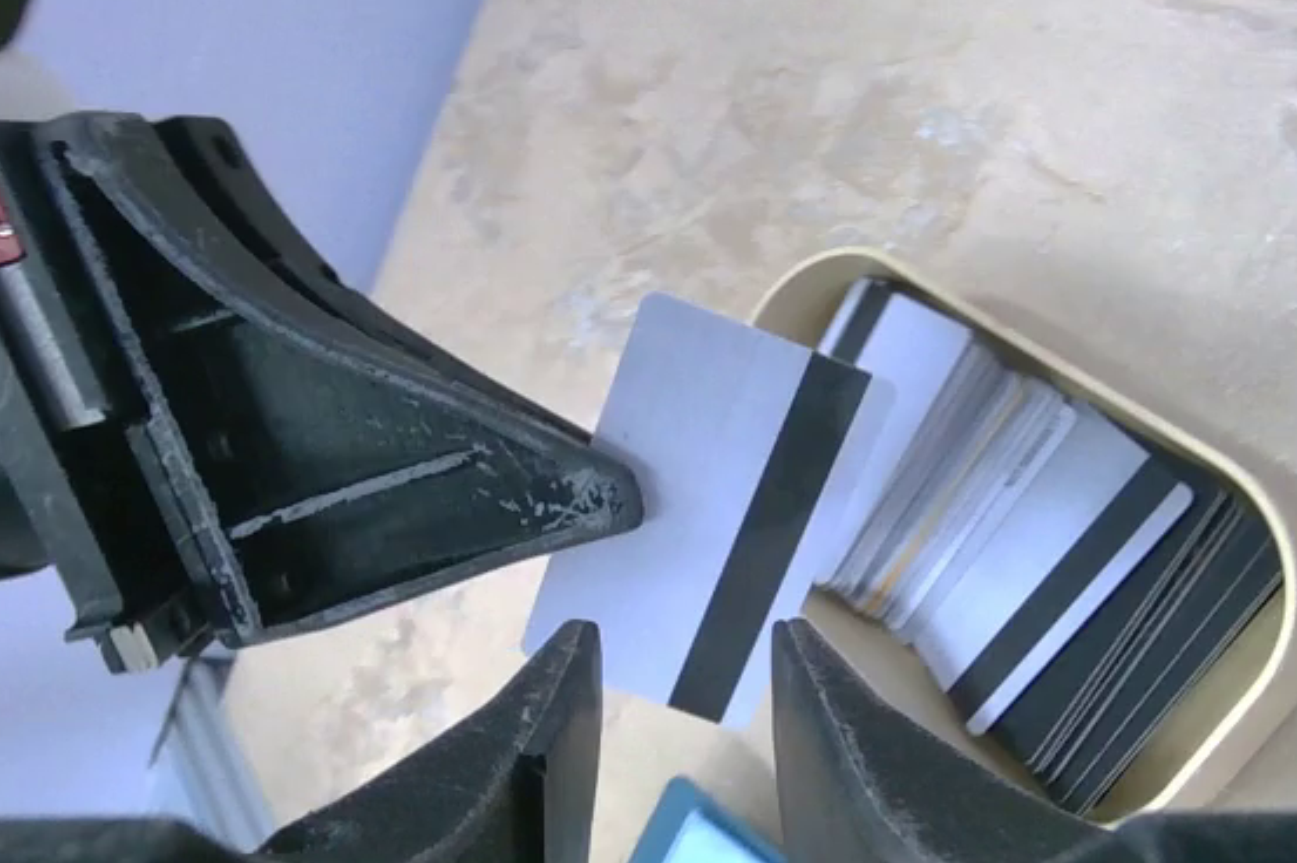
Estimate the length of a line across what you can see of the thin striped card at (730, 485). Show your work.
Actual size ≈ 8.1 cm
Edge pixels: (651, 701), (784, 340)
Size in pixels = √((784 - 651)² + (701 - 340)²) = 385 px
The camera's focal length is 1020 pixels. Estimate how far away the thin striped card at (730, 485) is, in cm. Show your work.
Distance = focal length · actual size / size in pixels = 1020 · 8.1 / 385 = 21.5 cm
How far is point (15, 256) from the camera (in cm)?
16.8
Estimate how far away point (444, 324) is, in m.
0.563
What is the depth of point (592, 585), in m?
0.215
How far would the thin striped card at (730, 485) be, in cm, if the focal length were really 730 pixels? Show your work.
Distance = focal length · actual size / size in pixels = 730 · 8.1 / 385 = 15.4 cm
